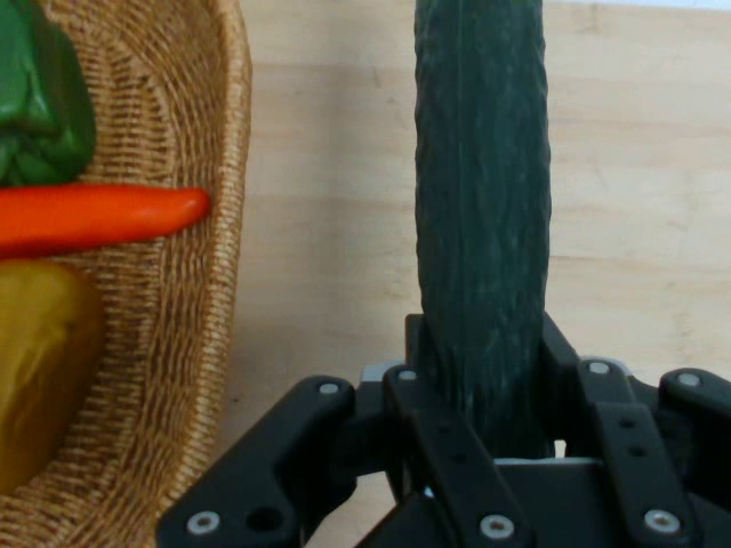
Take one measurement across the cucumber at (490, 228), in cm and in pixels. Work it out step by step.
Actual span: about 3.1 cm
Endpoints: (417, 229), (547, 228)
Span in pixels = sqrt((547 - 417)^2 + (229 - 228)^2) = 130 px
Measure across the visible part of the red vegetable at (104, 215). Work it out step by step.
Actual span: about 2.7 cm
Endpoints: (102, 184), (106, 245)
Span in pixels = sqrt((106 - 102)^2 + (245 - 184)^2) = 61 px
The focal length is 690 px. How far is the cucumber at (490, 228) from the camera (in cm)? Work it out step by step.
Distance = focal length * actual span / span in pixels = 690 * 3.1 / 130 = 16.5 cm
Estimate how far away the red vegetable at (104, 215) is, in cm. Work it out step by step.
Distance = focal length * actual span / span in pixels = 690 * 2.7 / 61 = 30.5 cm
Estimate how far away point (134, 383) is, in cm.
30.2
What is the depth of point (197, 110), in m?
0.335
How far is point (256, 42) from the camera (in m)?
0.359
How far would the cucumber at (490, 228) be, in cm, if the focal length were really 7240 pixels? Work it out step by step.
Distance = focal length * actual span / span in pixels = 7240 * 3.1 / 130 = 172.6 cm
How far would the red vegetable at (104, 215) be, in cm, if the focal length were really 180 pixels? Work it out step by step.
Distance = focal length * actual span / span in pixels = 180 * 2.7 / 61 = 8.0 cm
